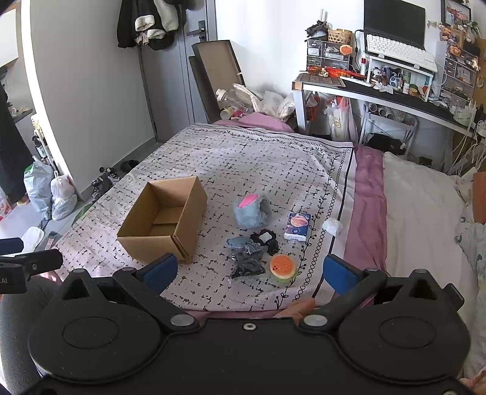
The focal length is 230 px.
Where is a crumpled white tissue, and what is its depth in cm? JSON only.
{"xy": [331, 226], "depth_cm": 49.7}
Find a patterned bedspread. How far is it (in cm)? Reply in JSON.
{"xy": [243, 152], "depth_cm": 81.4}
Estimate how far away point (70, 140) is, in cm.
116.7
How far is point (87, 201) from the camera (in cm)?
136.4
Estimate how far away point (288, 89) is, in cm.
124.0
